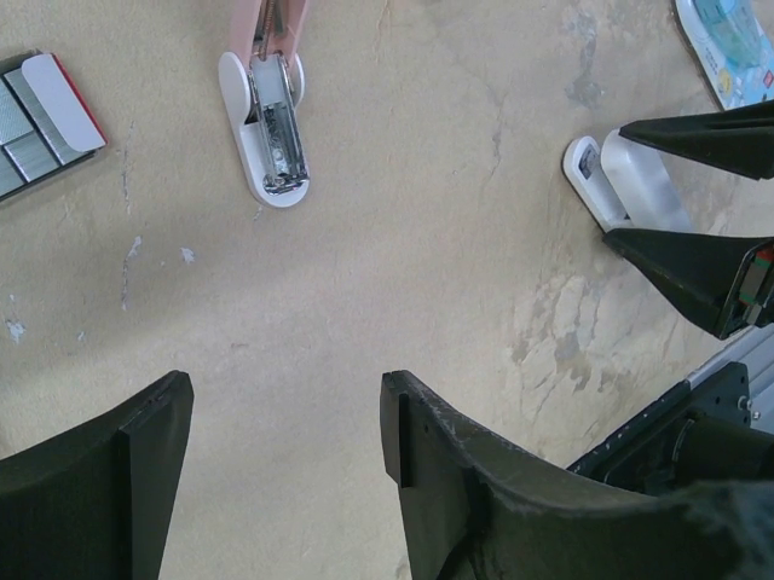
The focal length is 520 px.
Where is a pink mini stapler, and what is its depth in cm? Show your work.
Pixel: (260, 63)
Edges: (225, 103), (296, 103)
Size in pixels = 296 - 225 = 71 px
True size ≈ 2.9 cm
Distance = focal length × true size / size in pixels = 520 × 2.9 / 71 = 21.2 cm
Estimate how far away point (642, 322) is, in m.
0.387
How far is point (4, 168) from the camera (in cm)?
18.0
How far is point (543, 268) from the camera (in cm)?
32.7
